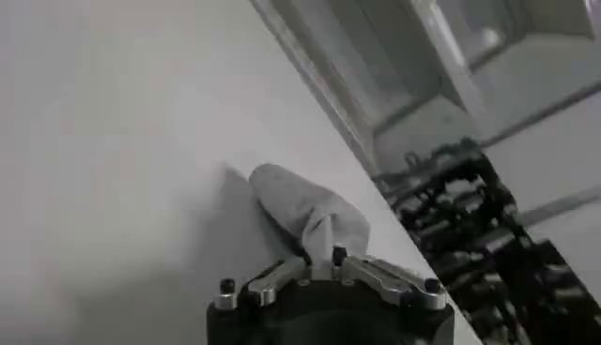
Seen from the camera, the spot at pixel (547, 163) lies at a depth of 159 cm.
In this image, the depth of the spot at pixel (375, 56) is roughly 121 cm.
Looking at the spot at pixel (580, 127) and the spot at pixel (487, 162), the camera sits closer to the spot at pixel (487, 162).
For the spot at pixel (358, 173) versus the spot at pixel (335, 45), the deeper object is the spot at pixel (335, 45).
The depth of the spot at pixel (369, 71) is 124 cm.
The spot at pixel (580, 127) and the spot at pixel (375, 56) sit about 111 cm from each other.
